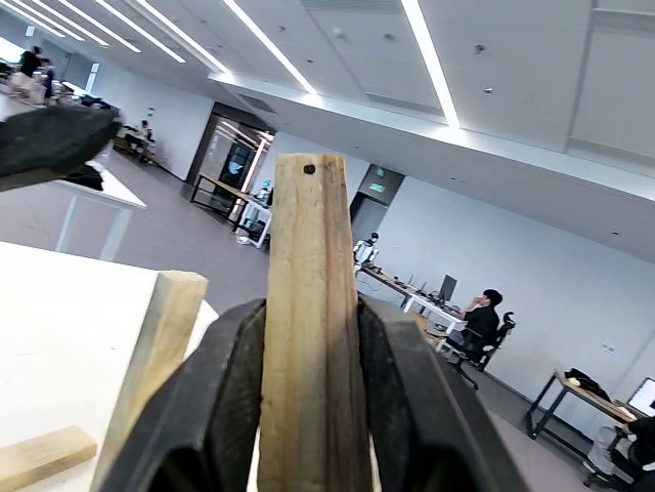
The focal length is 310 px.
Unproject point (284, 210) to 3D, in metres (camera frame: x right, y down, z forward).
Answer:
(-0.013, -0.021, 0.105)

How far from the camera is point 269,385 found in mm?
82

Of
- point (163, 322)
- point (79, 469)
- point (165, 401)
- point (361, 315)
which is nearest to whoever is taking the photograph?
point (165, 401)

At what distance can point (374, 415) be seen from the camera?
0.251 ft

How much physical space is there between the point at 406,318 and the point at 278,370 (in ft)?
0.120

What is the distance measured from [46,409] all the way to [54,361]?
0.079 metres

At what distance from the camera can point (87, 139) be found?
109 millimetres

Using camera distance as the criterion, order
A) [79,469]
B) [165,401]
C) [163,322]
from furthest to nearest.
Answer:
1. [79,469]
2. [163,322]
3. [165,401]

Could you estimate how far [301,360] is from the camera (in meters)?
0.085

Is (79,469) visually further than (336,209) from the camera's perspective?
Yes

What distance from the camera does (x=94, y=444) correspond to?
0.952 feet

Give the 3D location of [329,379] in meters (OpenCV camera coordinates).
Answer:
(0.002, 0.028, 0.083)

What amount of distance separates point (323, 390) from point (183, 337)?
165mm

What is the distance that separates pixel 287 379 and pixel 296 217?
0.051 m

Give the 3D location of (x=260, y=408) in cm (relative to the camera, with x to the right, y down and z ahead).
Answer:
(-1.6, 3.5, 8.1)

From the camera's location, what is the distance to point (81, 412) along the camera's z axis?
32.9 centimetres

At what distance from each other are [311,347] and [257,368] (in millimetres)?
15

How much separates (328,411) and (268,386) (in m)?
0.017

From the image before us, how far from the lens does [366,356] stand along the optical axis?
0.085 m

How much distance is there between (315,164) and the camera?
0.360 feet

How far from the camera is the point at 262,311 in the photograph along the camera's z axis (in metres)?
0.088

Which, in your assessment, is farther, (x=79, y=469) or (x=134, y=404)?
(x=79, y=469)

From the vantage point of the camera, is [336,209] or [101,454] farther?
[101,454]
